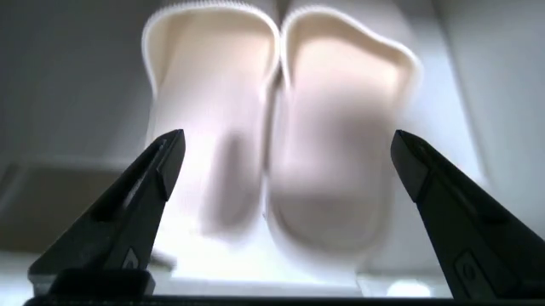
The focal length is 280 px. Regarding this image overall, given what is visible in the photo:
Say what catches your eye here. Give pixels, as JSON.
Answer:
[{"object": "cream slippers", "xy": [281, 161]}]

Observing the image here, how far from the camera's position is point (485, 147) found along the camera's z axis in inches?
7.01
